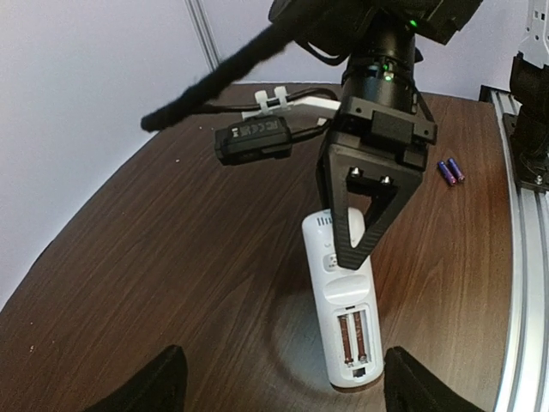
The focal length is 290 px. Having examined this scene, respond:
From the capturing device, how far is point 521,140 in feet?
1.067

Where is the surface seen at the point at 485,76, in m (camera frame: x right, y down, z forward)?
(0.442, -0.300, 0.471)

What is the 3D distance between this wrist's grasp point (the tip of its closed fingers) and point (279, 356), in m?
0.167

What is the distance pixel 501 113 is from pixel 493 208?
27.1cm

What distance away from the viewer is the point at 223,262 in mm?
329

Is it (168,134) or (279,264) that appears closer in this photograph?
(279,264)

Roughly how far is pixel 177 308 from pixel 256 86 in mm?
586

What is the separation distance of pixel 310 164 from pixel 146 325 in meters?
0.307

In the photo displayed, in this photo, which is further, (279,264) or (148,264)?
(148,264)

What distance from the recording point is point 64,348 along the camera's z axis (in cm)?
28.1

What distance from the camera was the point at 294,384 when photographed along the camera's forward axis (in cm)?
22.1

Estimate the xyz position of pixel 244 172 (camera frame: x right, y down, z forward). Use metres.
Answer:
(-0.058, -0.066, 0.438)

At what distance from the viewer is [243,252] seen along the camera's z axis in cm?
33.2

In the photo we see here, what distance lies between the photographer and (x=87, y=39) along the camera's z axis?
1.451 ft

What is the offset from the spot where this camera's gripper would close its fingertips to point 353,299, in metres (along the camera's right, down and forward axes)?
(0.049, 0.006, 0.098)

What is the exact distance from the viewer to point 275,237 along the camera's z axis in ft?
1.107

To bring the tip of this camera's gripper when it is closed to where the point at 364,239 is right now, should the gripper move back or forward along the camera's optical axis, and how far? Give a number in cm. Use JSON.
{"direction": "forward", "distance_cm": 9.2}

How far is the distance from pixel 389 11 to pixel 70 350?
501 millimetres

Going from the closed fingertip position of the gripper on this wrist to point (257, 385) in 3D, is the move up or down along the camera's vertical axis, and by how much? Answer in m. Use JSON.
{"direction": "down", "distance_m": 0.099}

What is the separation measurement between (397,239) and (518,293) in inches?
5.85

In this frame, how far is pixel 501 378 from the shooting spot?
6.77 inches

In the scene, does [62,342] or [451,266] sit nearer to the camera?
[451,266]

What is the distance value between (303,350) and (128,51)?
69.7cm

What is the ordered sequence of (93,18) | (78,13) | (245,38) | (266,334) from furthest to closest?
(245,38)
(93,18)
(78,13)
(266,334)

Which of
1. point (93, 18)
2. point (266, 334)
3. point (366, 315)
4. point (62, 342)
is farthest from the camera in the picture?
point (93, 18)

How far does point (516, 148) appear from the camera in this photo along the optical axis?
0.331 meters

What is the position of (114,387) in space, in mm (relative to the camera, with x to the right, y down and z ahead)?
(-183, 188, 240)
